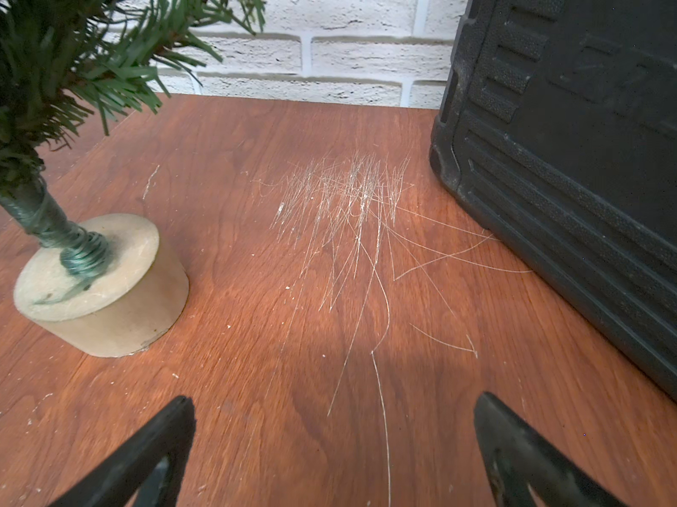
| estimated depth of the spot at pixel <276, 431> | 15.5 cm |
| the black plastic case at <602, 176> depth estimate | 14.8 cm |
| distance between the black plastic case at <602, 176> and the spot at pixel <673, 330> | 8.0 cm |
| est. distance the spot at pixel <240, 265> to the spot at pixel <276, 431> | 11.4 cm |
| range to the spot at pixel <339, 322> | 19.1 cm |
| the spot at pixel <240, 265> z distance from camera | 22.1 cm |
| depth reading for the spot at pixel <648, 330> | 15.6 cm |
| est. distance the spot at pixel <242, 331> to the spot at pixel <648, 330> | 23.4 cm |
